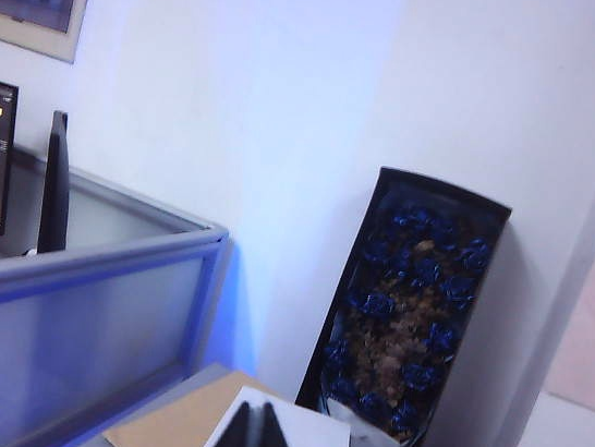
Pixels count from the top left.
Along the viewing direction, how far away is point 550,338, in centimeters?
Answer:
about 72.6 centimeters
Looking at this photo, what's the depth of point 522,177, in centimeters?
Answer:
about 82.9 centimeters
Give the 3D distance separating point 145,443 and point 416,406. [centimeters]
Answer:
about 43.4 centimeters
Can you see whether point 145,443 or point 416,406 is farther from the camera?
Answer:
point 416,406
Find the distance between point 218,219 and the camera. [centimeters]
Answer:
about 106.7 centimeters
Report the depth value at point 131,345. [centimeters]
Answer:
about 87.8 centimeters
Please tell me the depth of point 60,105 as seen from the camera. [centimeters]
Answer:
about 122.0 centimeters
distance from point 522,177 to point 550,338, in centimeters?
Answer:
about 26.6 centimeters
